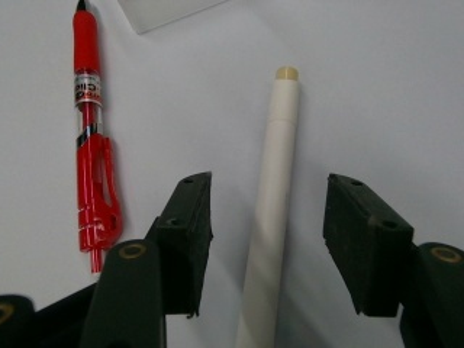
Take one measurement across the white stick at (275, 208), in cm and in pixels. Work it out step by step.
Actual size ≈ 1.2 cm
Endpoints: (256, 206), (286, 210)
Size in the image = sqrt((286 - 256)^2 + (210 - 206)^2) = 30 px
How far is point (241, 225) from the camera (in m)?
0.13
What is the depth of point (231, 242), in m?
0.13
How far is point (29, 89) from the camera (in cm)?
16.1
